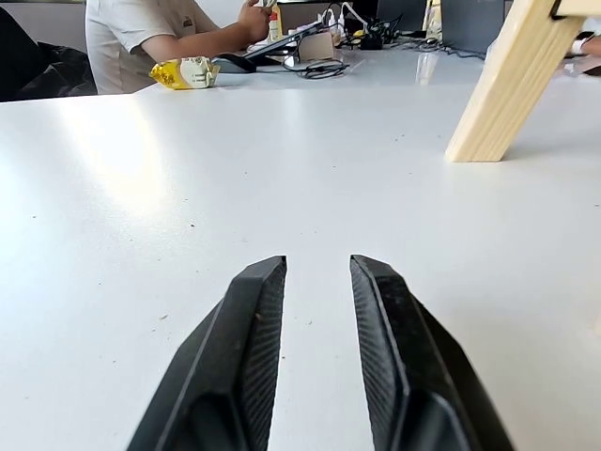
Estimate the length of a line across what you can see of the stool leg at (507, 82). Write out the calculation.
True span ≈ 3.9 cm
Opposite edges: (483, 70), (539, 98)
Apparent span = √((539 - 483)² + (98 - 70)²) = 63 px
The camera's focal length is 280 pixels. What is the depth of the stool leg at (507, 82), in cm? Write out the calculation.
Distance from the camera = focal length × true span / apparent span = 280 × 3.9 / 63 = 17.3 cm
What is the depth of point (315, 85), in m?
0.474
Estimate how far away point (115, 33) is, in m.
0.736
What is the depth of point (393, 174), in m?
0.211
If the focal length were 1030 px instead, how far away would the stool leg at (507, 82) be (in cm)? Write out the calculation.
Distance from the camera = focal length × true span / apparent span = 1030 × 3.9 / 63 = 63.8 cm
